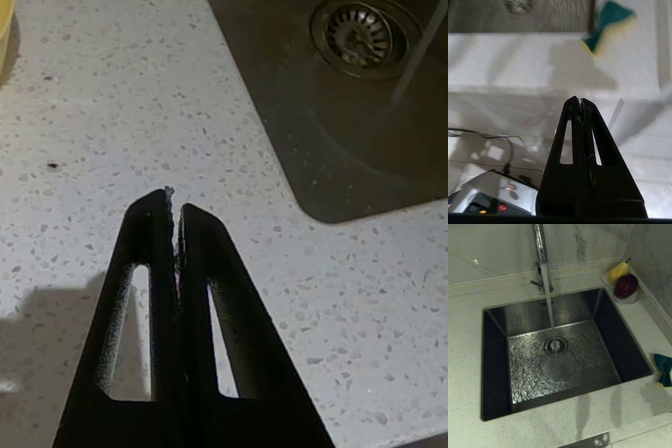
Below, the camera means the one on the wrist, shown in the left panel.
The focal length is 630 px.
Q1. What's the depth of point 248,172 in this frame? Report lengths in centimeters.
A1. 32.3 centimetres

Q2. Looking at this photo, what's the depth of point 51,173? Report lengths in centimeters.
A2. 30.5 centimetres

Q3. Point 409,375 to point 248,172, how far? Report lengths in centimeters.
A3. 11.9 centimetres

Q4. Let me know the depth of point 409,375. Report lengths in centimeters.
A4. 28.4 centimetres

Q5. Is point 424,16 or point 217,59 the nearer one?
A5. Point 217,59

